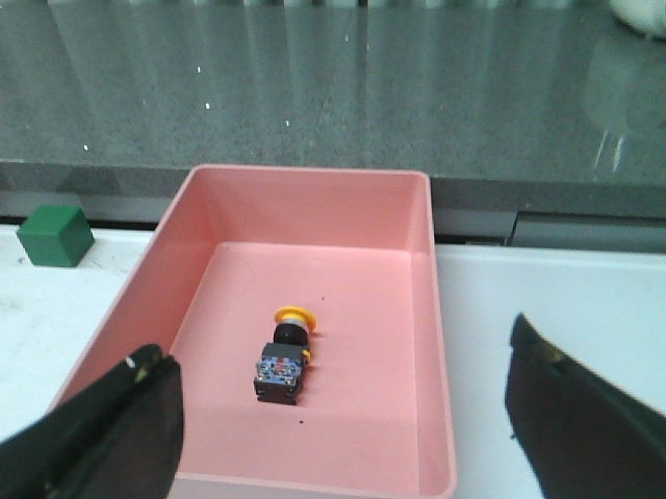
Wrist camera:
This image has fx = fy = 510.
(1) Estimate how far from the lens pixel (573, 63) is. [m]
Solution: 0.747 m.
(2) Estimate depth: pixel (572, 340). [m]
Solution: Pixel (572, 340) sits about 0.469 m away.
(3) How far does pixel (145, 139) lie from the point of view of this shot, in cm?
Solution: About 58.7 cm.
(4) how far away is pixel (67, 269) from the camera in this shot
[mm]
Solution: The camera is 558 mm from pixel (67, 269).
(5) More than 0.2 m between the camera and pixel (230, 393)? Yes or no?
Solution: Yes
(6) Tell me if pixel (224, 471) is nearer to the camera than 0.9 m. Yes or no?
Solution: Yes
